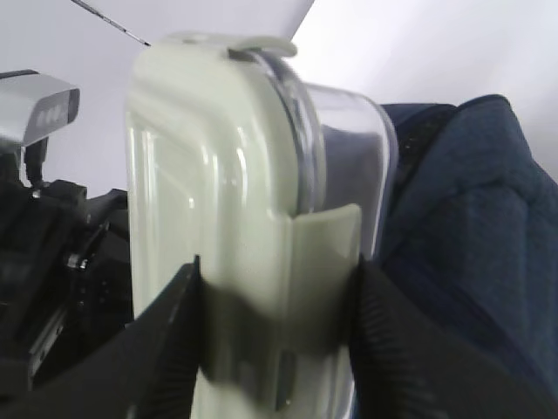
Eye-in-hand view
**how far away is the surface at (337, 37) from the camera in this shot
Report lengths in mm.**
about 582 mm

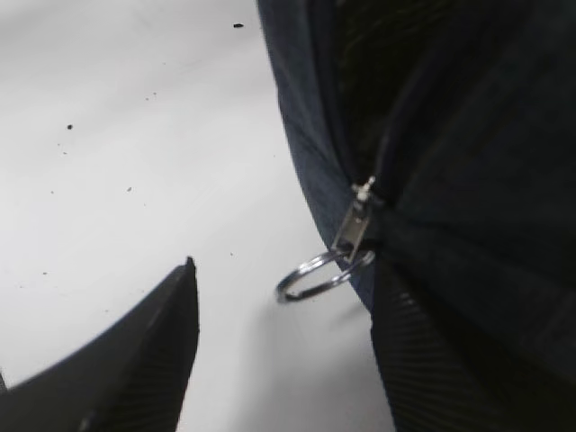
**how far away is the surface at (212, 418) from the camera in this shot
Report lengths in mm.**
about 149 mm

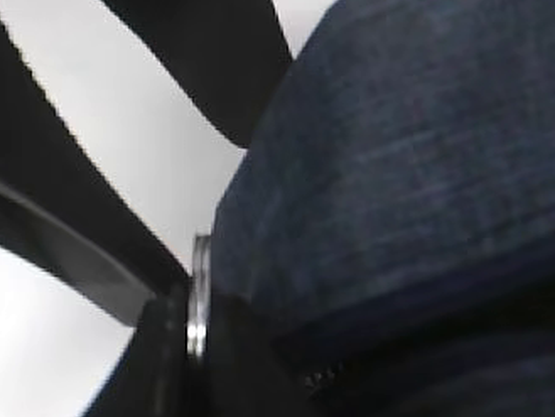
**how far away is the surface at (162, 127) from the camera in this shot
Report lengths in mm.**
about 326 mm

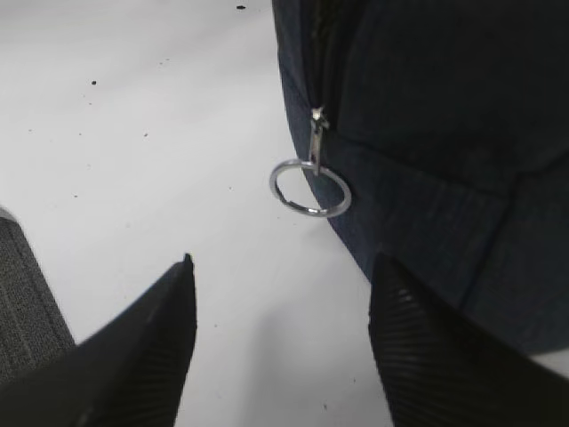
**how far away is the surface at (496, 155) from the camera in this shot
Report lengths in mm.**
about 101 mm

